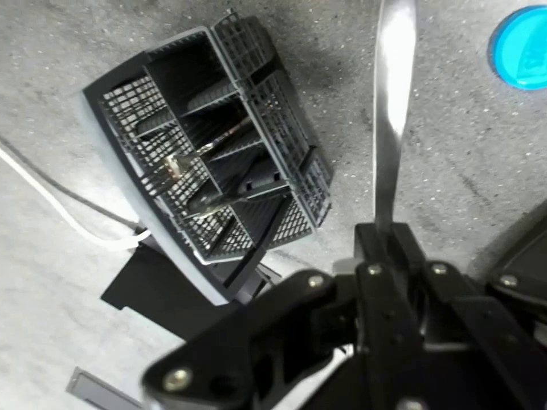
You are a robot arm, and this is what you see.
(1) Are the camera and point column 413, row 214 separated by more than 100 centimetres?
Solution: Nope
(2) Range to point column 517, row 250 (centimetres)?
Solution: 47
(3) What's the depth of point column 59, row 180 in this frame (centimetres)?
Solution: 66
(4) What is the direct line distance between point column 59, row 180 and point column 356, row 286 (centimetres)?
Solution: 65
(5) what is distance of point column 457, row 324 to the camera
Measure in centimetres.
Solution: 10
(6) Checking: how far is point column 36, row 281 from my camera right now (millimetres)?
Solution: 838
